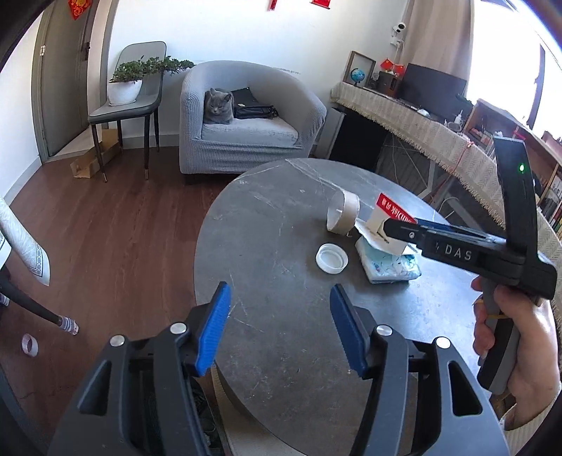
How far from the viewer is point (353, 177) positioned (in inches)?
14.83

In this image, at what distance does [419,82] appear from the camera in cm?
104.7

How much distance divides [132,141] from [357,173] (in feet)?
5.262

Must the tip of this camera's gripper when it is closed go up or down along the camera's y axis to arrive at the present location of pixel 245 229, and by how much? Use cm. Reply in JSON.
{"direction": "up", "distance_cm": 3.8}

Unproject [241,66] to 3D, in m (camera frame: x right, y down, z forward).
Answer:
(-0.241, -1.069, 1.071)

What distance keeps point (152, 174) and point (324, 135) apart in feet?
4.188

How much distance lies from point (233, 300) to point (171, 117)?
155.7cm

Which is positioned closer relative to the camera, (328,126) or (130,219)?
(130,219)

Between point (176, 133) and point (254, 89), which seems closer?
point (254, 89)

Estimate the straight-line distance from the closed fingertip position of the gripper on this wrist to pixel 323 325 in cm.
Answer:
6.0

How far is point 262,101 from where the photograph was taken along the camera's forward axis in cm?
116.3

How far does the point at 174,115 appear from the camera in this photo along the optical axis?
1.224 metres

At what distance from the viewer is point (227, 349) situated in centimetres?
12.9

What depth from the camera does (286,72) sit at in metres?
1.234

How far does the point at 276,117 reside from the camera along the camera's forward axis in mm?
1123

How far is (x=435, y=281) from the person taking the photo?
0.224 metres

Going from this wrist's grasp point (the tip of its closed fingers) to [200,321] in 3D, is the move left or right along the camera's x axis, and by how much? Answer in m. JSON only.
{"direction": "left", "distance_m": 0.033}

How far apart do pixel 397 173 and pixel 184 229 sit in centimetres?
151.5

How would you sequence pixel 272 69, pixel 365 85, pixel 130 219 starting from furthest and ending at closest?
1. pixel 365 85
2. pixel 272 69
3. pixel 130 219

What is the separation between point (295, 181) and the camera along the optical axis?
0.310 metres

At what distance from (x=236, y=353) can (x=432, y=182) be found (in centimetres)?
132.3

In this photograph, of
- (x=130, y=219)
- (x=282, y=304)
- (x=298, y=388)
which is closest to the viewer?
(x=298, y=388)

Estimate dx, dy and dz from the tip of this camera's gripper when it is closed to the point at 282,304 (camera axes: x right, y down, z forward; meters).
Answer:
(0.003, 0.022, 0.035)

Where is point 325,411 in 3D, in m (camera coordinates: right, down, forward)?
(0.031, 0.122, 0.107)

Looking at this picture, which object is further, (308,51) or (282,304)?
(308,51)

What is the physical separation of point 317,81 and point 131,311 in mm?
1784

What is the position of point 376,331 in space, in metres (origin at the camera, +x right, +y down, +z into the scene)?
(0.038, 0.039, 0.072)
